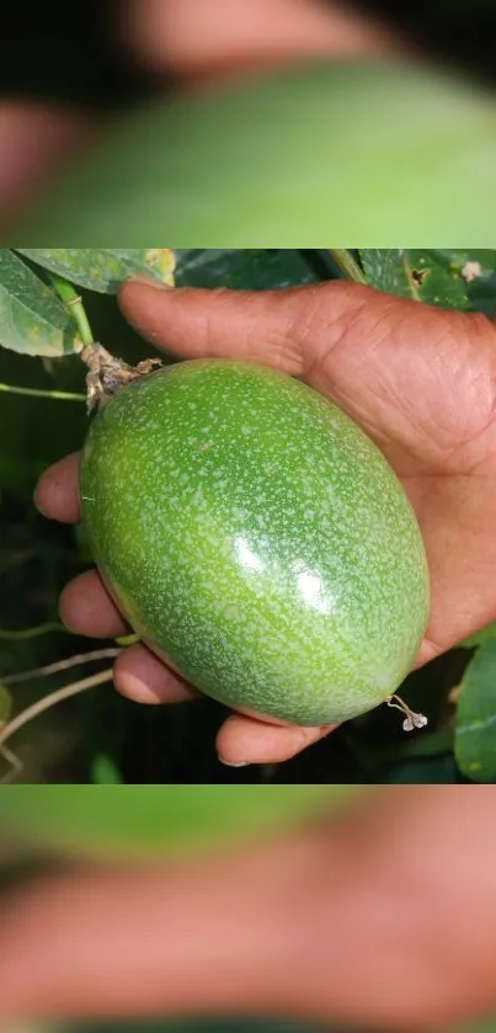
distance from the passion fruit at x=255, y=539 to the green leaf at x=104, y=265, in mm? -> 104 millimetres
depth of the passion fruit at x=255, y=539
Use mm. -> 362 millimetres
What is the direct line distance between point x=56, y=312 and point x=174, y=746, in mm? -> 145 millimetres
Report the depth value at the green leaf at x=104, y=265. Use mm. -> 414 millimetres
